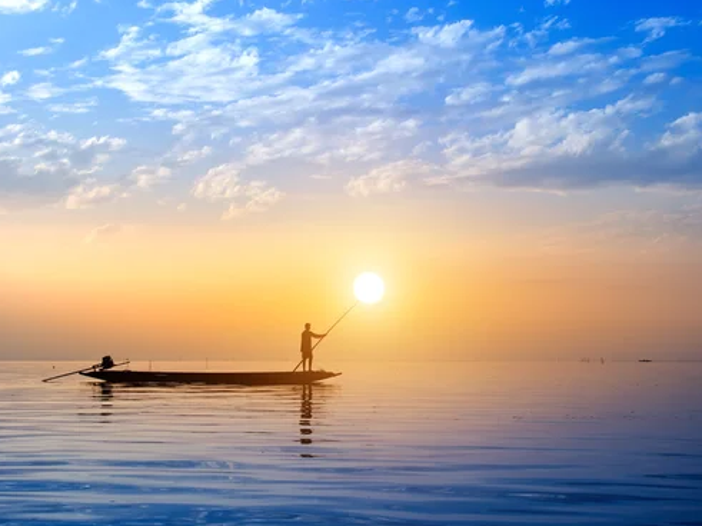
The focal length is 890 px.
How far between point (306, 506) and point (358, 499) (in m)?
1.00

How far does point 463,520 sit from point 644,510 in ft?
9.51

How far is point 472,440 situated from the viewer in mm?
22680

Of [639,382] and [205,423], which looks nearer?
[205,423]

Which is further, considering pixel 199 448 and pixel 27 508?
pixel 199 448

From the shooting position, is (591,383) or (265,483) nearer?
(265,483)

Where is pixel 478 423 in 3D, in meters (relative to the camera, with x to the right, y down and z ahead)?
(4.03, 5.10, 28.15)

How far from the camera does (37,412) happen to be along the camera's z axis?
32049 millimetres

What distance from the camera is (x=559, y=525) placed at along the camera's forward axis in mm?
11948

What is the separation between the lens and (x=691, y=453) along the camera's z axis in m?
20.1

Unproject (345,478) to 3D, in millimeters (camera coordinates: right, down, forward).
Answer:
(-102, 3852, 15885)

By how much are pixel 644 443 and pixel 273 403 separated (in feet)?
59.6

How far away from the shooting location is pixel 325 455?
756 inches

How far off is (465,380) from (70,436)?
176ft

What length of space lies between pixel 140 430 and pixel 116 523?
13.3 metres

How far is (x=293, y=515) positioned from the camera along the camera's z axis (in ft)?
40.7

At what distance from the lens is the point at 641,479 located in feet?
53.2

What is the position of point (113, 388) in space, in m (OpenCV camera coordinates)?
(-14.16, 7.47, 52.97)

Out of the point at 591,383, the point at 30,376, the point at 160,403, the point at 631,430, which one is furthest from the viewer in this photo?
the point at 30,376

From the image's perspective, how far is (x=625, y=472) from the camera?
56.1 ft

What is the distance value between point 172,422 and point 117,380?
97.3ft

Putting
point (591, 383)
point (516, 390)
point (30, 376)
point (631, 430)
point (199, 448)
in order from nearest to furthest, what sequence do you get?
1. point (199, 448)
2. point (631, 430)
3. point (516, 390)
4. point (591, 383)
5. point (30, 376)

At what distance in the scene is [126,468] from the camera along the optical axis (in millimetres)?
17039
